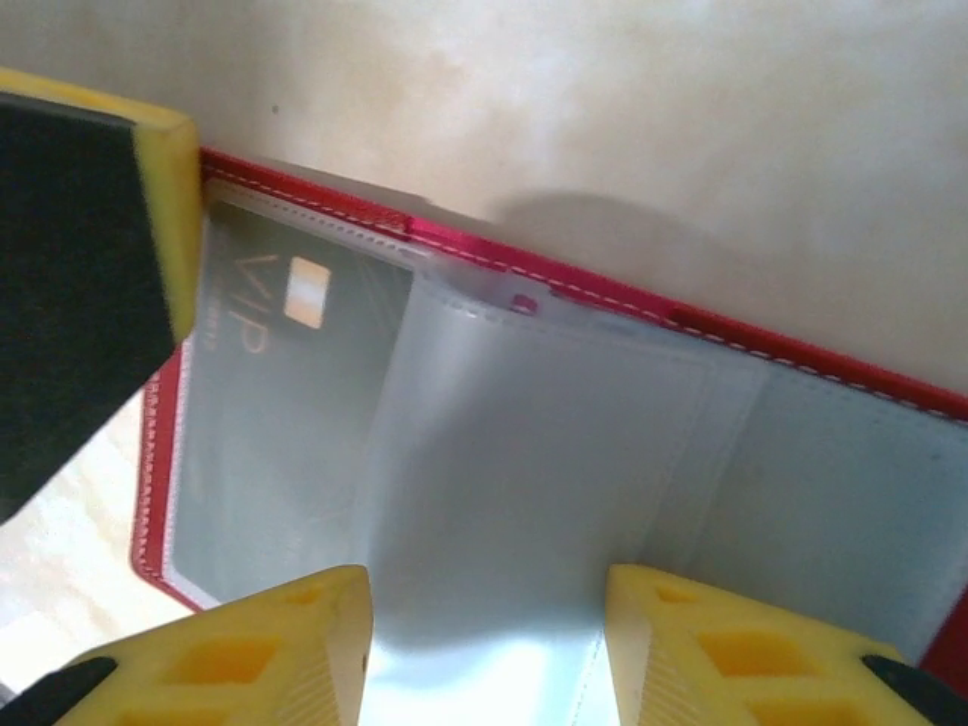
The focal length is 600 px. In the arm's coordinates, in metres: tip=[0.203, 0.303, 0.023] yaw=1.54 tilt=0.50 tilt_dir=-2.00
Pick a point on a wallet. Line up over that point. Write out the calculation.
Wallet: pixel (431, 404)
Where the gripper would land: (491, 590)
Offset right in the image ~ -0.010 m
Offset up in the image ~ 0.030 m
Image right, in the arm's axes = (cos(yaw), sin(yaw)) = (cos(1.54), sin(1.54)) = (0.031, 1.000)
Image up, in the arm's axes = (-sin(yaw), cos(yaw)) = (-1.000, 0.031)
Move = offset right * image right + offset up * image up = -0.010 * (0.031, 1.000) + 0.030 * (-1.000, 0.031) = (-0.030, -0.009) m
Goal = tip + move = (0.203, 0.303) + (-0.030, -0.009) = (0.173, 0.294) m
Distance to move = sqrt((-0.030)**2 + (-0.009)**2) = 0.031 m
Lined up already (within 0.02 m)? 0.031 >= 0.02, so no
